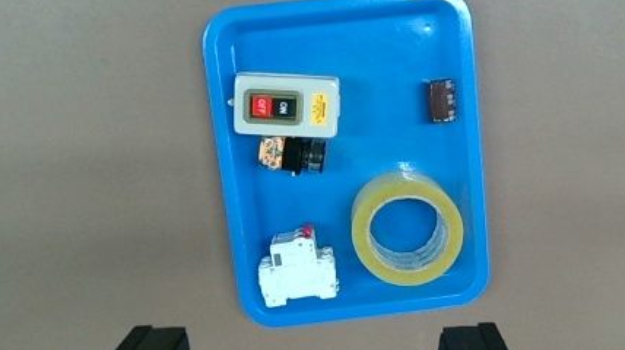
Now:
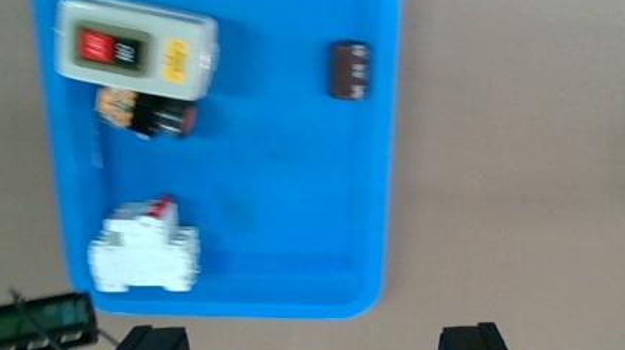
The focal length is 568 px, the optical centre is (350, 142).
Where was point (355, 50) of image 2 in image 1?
[446, 84]
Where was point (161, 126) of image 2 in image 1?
[307, 163]
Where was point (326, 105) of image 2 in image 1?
[425, 132]
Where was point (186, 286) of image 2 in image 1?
[334, 293]
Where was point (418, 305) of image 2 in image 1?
[519, 289]
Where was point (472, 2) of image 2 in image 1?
[522, 38]
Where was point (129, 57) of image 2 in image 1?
[285, 111]
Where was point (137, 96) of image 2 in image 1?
[288, 143]
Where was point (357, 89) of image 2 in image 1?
[450, 113]
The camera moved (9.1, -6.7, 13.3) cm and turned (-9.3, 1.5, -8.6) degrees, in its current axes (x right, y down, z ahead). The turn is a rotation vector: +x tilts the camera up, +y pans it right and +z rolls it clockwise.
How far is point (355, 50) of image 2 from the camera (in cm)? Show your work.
Same point in image 1: (446, 84)
Lens distortion: small
Without the rotation = (446, 84) rotated by (9.3, -1.5, 8.6) degrees = (448, 4)
Shift in x = 448 - 355 = 93 px
Pixels from centre = 448 - 350 = 98 px
Depth = (focal length × move right - pixels from centre × move ahead) / shift = (568 × 9.1 - 98 × 13.3) / 93 = (5168.8 - 1303.4) / 93 = 3865.4 / 93 = 41.6 cm
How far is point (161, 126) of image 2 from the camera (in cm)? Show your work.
Same point in image 1: (307, 163)
Lens distortion: small
Without the rotation = (307, 163) rotated by (9.3, -1.5, 8.6) degrees = (296, 63)
Shift in x = 296 - 161 = 135 px
Pixels from centre = 296 - 350 = -54 px
Depth = (focal length × move right - pixels from centre × move ahead) / shift = (568 × 9.1 - (-54) × 13.3) / 135 = (5168.8 - (-718.2)) / 135 = 5887 / 135 = 43.6 cm
